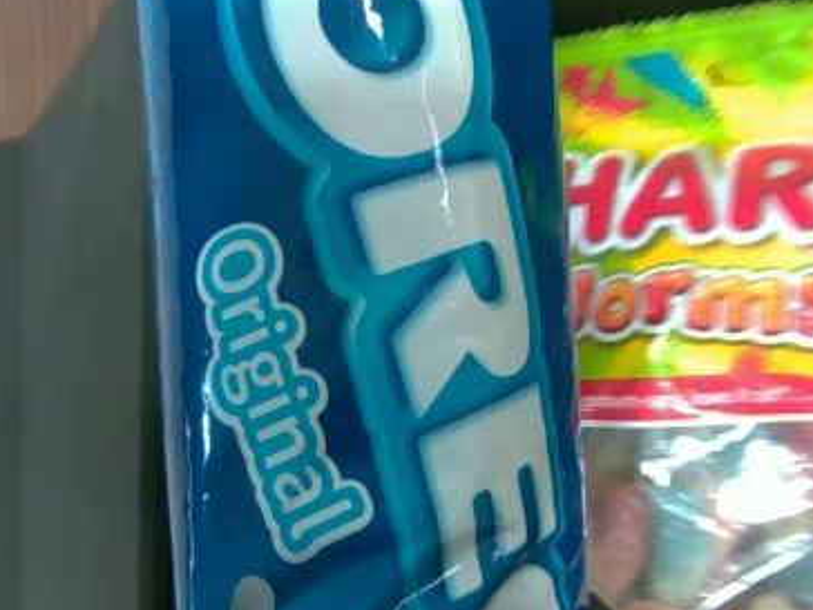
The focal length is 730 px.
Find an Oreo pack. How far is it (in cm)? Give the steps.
Position in the image: (356, 170)
Opposite edges: (164, 382), (572, 359)
Apparent span = sqrt((572 - 164)^2 + (382 - 359)^2) = 409 px
True span: about 4.1 cm
Depth = focal length * true span / apparent span = 730 * 4.1 / 409 = 7.3 cm
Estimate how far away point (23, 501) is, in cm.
29.6
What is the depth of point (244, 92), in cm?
6.7
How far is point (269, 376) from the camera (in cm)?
6.5
